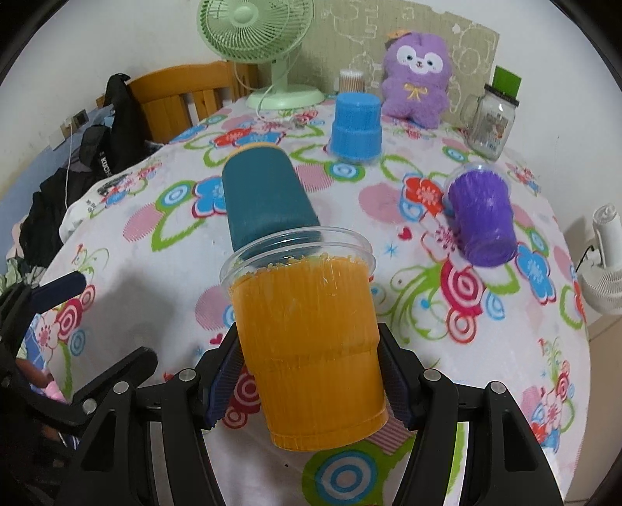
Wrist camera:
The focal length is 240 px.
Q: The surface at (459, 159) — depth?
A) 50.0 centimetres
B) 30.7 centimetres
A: B)
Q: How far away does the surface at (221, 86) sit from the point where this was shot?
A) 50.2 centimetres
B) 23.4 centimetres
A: A)
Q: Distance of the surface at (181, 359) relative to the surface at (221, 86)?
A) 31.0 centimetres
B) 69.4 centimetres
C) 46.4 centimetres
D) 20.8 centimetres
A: B)
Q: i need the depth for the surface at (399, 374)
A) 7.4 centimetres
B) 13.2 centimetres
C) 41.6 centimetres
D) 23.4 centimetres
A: A)
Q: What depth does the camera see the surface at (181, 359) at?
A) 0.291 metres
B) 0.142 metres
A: B)
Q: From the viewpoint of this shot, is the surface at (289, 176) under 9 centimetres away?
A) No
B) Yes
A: A)
